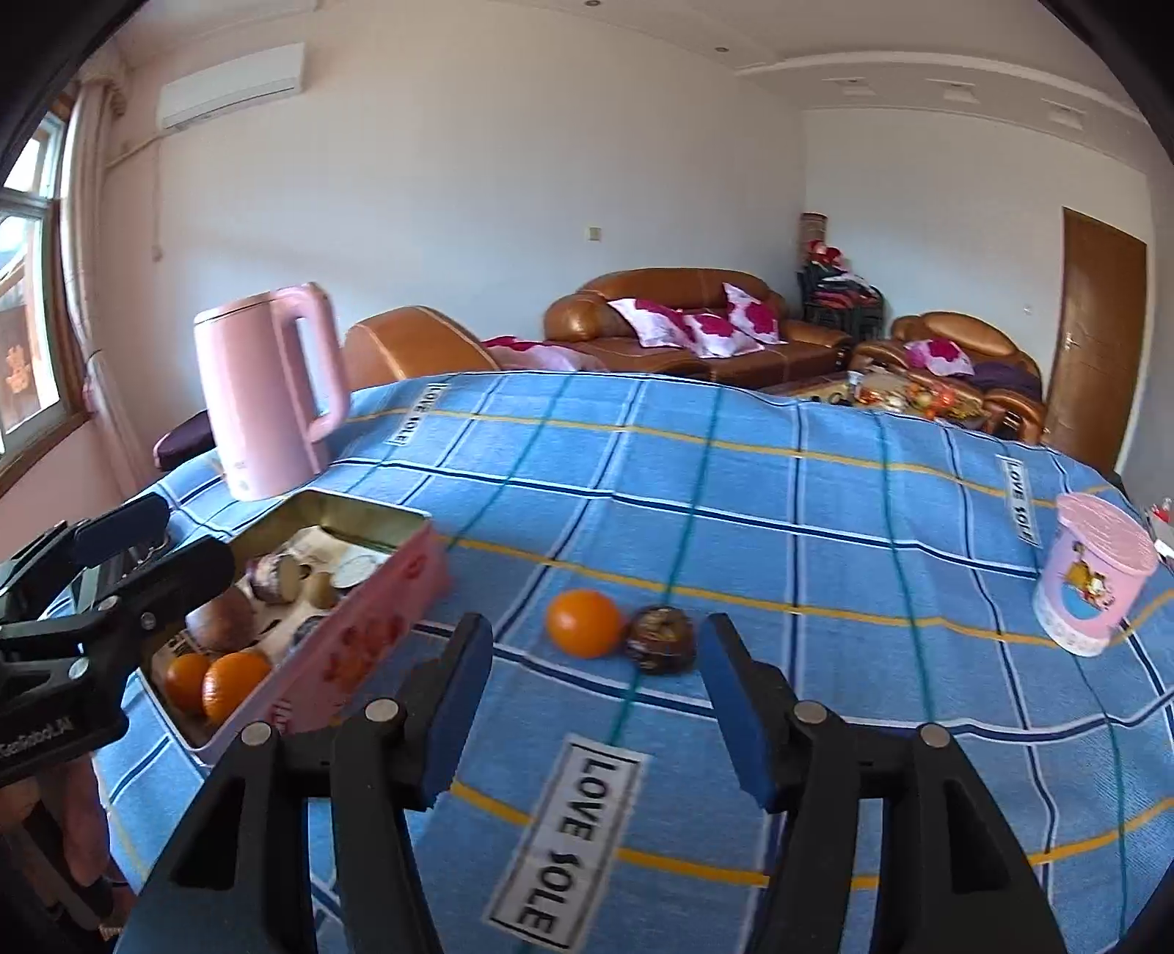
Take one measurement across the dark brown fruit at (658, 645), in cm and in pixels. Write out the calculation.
Real span ≈ 3.5 cm
Edges: (658, 605), (658, 675)
Span in the image = 675 - 605 = 70 px
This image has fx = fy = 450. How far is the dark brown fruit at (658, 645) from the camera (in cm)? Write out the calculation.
Depth = focal length · real span / span in the image = 450 · 3.5 / 70 = 22.5 cm
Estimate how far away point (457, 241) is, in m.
2.028
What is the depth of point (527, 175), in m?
2.046
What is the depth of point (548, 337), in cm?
247.8
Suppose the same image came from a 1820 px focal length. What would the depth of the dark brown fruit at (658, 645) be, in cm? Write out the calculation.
Depth = focal length · real span / span in the image = 1820 · 3.5 / 70 = 91.0 cm
